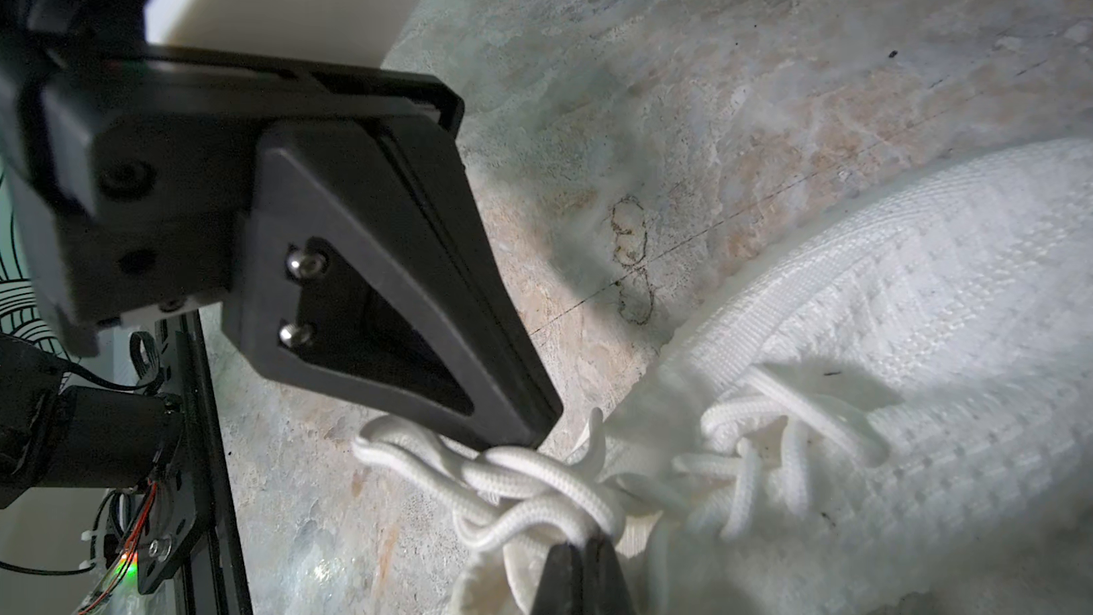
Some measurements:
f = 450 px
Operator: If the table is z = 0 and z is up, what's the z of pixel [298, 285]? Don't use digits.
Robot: One hundred thirteen millimetres
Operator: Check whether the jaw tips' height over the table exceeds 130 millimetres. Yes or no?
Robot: No
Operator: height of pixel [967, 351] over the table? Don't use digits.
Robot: Thirty-eight millimetres
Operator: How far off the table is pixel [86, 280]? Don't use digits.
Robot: One hundred forty-one millimetres
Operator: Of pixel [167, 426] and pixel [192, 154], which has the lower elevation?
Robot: Pixel [167, 426]
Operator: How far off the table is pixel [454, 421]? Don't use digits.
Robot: Eighty millimetres
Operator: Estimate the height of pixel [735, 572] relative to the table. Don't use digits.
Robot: Fifty-five millimetres
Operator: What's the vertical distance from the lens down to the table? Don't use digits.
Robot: One hundred sixty-four millimetres
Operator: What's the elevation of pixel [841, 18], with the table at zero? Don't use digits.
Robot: Zero millimetres
